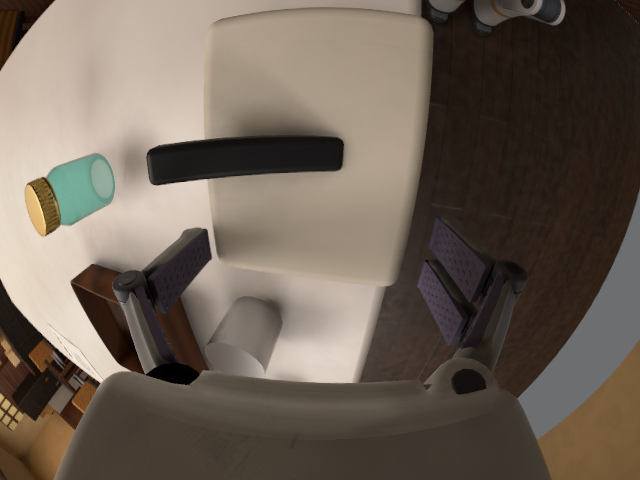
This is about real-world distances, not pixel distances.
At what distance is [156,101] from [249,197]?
14.6cm

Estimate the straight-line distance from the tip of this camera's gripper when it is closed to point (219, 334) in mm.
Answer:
123

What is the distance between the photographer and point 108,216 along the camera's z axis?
218 millimetres

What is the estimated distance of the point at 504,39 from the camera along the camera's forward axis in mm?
544

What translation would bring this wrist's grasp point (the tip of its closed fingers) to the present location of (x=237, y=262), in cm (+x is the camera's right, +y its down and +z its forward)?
(-4.2, 0.8, -0.2)

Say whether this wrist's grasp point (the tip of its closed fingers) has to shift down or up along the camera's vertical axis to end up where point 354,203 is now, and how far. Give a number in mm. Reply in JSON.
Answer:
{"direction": "up", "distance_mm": 19}

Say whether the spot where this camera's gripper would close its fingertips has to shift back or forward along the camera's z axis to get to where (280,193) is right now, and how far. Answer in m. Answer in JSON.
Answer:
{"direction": "back", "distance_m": 0.023}

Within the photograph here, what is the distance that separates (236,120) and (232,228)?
0.051 metres

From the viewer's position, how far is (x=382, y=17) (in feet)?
0.225

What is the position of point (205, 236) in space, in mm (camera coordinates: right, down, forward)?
(-59, -2, 122)

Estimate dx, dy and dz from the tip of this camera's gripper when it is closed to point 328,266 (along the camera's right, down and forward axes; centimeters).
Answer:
(0.6, 0.9, -0.9)

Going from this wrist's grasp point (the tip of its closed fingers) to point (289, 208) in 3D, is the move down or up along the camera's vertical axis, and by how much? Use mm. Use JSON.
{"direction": "up", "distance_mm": 18}

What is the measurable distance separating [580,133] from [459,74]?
0.655 m

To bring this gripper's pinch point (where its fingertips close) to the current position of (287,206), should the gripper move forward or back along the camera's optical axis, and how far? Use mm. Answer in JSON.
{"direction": "back", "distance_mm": 20}

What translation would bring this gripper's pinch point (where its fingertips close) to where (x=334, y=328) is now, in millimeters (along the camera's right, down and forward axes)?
(16, 81, 103)

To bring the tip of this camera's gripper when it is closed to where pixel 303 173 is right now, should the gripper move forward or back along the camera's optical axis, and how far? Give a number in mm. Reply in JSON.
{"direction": "back", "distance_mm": 28}

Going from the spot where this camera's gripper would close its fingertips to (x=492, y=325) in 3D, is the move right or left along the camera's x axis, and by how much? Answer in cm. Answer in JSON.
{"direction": "right", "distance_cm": 4.6}

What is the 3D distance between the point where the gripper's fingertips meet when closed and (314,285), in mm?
89

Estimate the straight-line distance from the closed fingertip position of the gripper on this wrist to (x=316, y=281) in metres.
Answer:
0.085

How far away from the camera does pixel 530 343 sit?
1151mm
